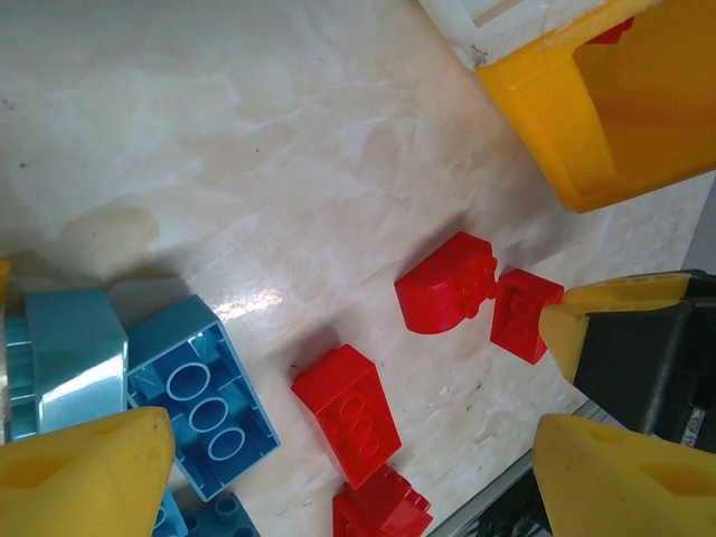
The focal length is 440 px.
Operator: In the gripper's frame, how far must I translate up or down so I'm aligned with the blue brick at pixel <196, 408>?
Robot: down 2.7 cm
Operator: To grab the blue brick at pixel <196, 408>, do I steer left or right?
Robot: left
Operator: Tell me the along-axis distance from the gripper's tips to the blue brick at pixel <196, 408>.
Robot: 3.5 cm
